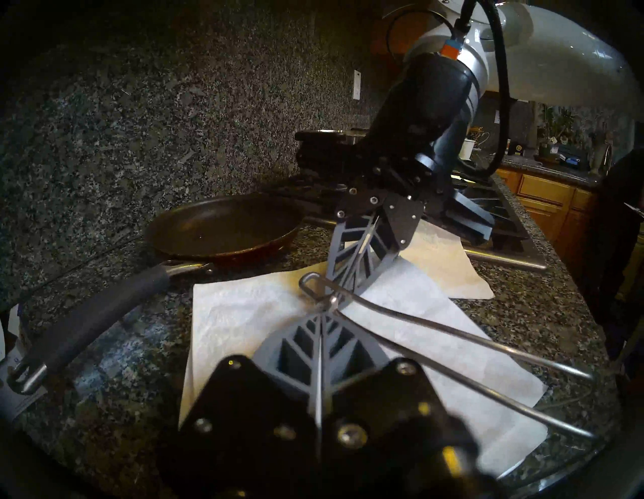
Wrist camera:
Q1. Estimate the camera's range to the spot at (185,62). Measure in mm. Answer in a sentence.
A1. It's about 338 mm away.

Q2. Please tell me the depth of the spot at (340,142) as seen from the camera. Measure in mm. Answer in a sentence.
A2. It's 170 mm away.

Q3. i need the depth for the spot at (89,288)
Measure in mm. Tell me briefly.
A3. Looks like 245 mm.

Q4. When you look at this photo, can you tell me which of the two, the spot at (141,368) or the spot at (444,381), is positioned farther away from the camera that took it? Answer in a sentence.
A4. The spot at (141,368) is the more distant one.

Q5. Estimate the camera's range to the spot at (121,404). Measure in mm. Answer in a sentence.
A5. That's 137 mm.

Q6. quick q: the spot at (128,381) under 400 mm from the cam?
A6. Yes.

